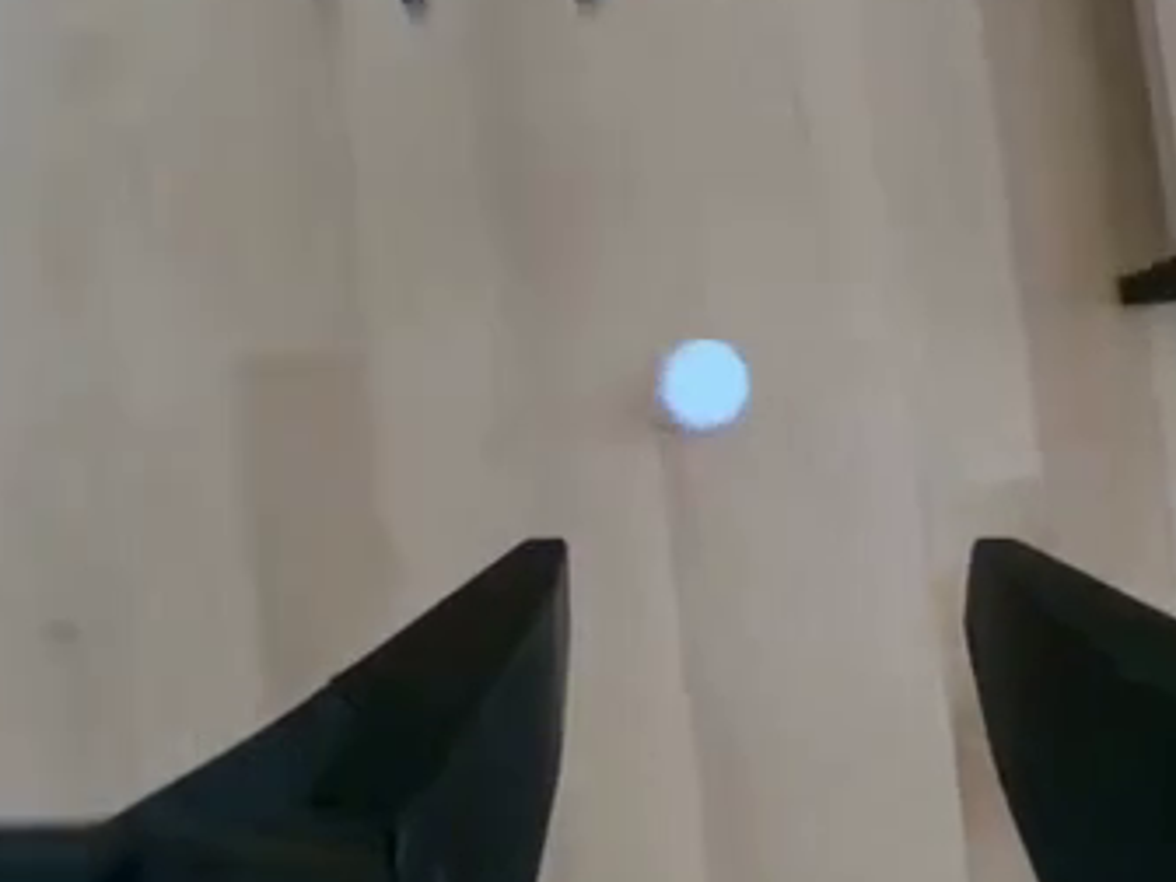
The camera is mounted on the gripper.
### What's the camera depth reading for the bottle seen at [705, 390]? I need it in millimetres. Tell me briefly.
From the viewpoint of this photo, the bottle seen at [705, 390] is 340 millimetres away.

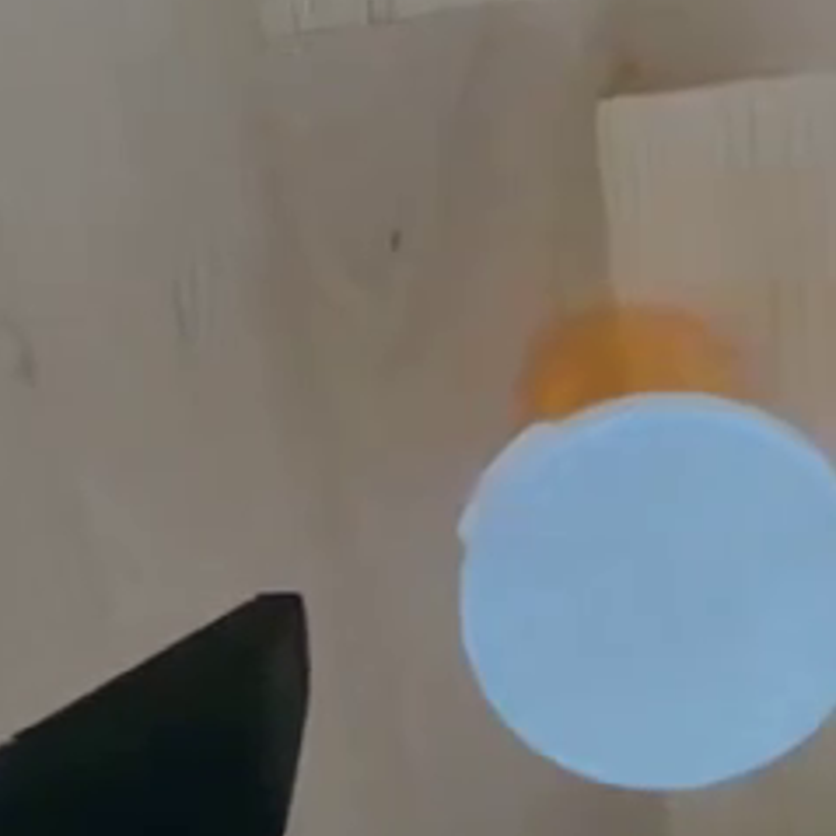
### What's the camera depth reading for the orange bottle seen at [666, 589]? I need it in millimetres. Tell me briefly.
From the viewpoint of this photo, the orange bottle seen at [666, 589] is 117 millimetres away.

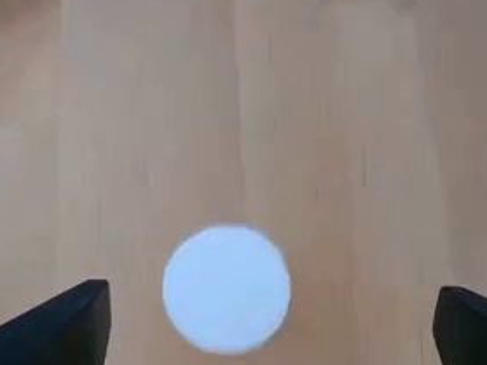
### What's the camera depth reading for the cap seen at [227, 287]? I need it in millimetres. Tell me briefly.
From the viewpoint of this photo, the cap seen at [227, 287] is 197 millimetres away.

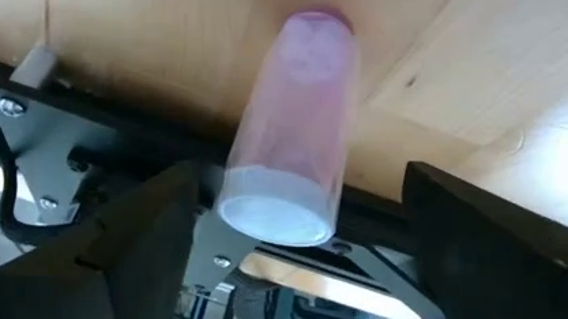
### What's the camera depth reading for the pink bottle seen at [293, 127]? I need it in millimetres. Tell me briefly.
From the viewpoint of this photo, the pink bottle seen at [293, 127] is 101 millimetres away.

